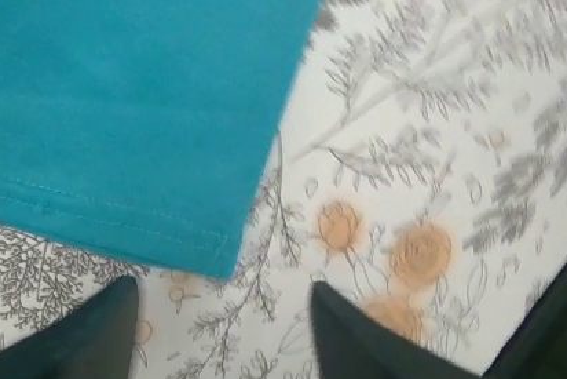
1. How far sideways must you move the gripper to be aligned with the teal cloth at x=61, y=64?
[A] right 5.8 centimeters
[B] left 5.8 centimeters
[B] left 5.8 centimeters
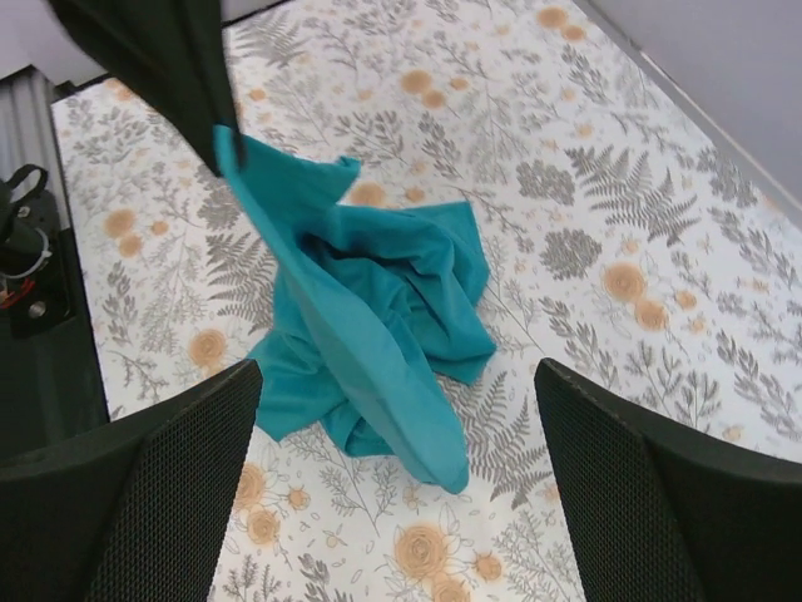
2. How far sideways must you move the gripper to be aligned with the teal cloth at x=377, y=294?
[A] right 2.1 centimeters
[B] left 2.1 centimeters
[B] left 2.1 centimeters
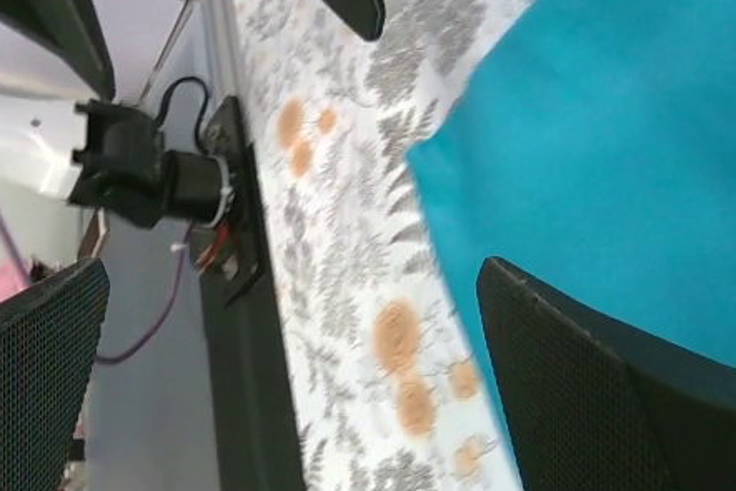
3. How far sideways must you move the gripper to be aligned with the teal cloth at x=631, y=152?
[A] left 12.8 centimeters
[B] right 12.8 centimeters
[B] right 12.8 centimeters
